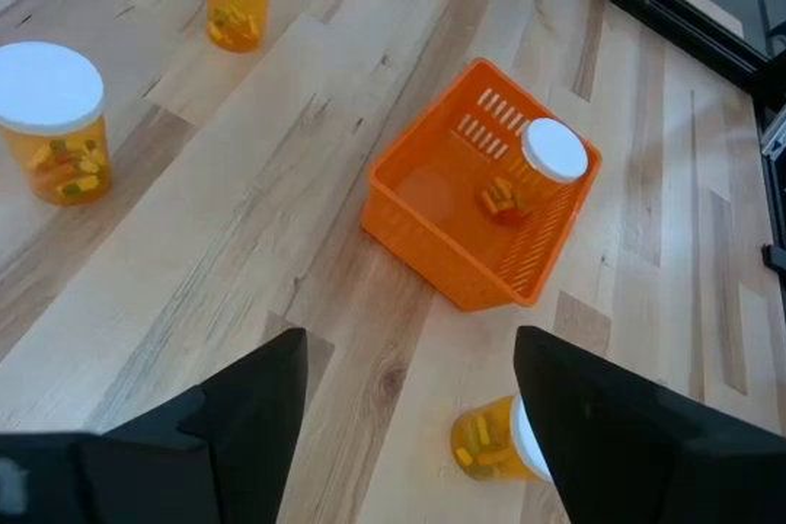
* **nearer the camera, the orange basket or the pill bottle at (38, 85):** the pill bottle
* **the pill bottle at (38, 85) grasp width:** 4.7 centimeters
